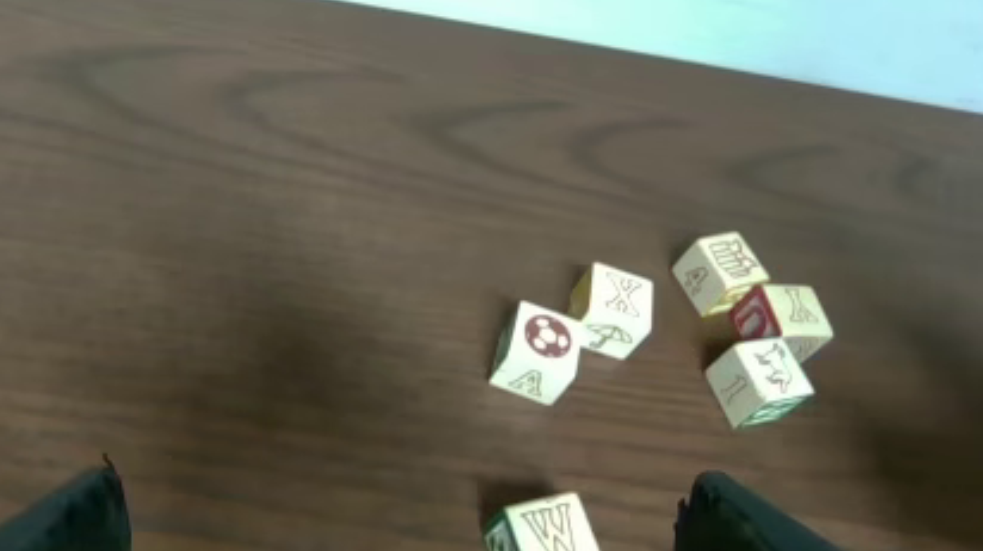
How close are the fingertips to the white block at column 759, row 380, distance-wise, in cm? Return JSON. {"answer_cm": 30.1}
